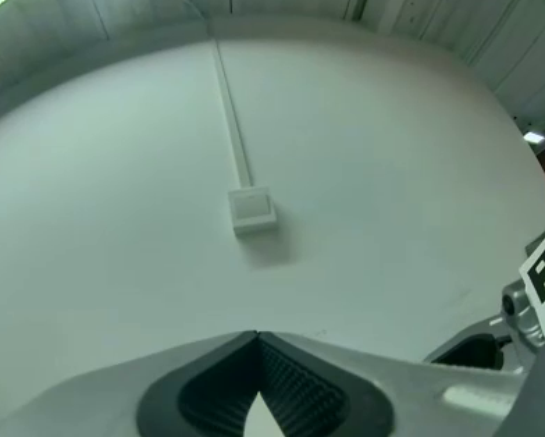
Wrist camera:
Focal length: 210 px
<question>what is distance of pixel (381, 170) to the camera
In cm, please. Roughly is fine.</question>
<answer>Approximately 53 cm.</answer>
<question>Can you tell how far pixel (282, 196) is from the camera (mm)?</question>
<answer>Approximately 464 mm.</answer>
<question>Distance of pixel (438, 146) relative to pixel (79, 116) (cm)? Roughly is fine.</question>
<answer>Approximately 123 cm.</answer>
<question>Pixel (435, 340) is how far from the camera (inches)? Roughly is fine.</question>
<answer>Approximately 15 in.</answer>
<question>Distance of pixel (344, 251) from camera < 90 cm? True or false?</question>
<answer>True.</answer>
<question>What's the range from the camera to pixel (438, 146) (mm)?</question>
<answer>Approximately 618 mm.</answer>
